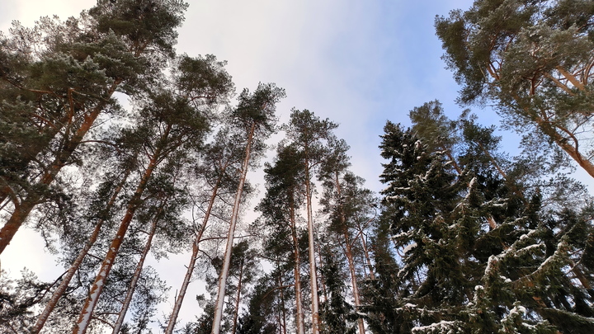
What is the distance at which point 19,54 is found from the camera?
10.7m

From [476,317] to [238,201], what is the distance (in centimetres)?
868

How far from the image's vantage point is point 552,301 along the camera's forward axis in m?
7.67

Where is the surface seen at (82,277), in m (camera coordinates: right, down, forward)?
(-9.23, 4.75, 11.46)

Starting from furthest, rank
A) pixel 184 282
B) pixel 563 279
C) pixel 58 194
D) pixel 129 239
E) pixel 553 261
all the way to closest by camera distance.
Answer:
pixel 129 239 > pixel 184 282 > pixel 58 194 > pixel 563 279 > pixel 553 261

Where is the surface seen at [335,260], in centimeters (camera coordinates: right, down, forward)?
(210, 510, 1460)

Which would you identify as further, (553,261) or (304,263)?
(304,263)

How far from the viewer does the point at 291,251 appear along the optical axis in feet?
43.4

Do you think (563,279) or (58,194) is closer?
(563,279)

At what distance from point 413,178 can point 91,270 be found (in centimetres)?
1368

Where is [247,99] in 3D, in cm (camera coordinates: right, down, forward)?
(-294, -398, 1570)

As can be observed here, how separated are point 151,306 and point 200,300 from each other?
747cm

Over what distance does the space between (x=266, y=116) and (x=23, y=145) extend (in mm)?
10498

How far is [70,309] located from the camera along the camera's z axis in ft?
38.0

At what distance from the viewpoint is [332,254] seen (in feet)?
44.0

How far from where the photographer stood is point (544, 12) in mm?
11891

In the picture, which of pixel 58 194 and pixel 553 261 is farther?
pixel 58 194

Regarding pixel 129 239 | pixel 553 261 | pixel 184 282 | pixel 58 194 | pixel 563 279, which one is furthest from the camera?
pixel 129 239

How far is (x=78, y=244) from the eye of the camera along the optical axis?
1105cm

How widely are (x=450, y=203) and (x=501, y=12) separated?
28.5 ft

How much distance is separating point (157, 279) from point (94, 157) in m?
6.47

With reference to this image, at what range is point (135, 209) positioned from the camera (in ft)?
33.9

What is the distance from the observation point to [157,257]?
13273mm
